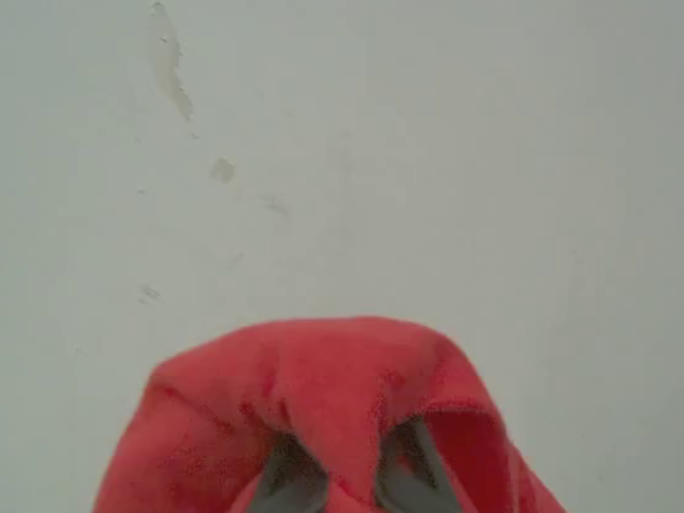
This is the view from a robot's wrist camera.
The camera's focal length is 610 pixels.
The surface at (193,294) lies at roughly 17.3in from the camera.
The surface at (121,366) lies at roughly 16.7in from the camera.
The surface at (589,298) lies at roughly 21.3in from the camera.
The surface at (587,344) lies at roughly 21.5in from the camera.
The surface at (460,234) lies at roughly 19.5in from the camera.
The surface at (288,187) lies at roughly 17.8in from the camera.
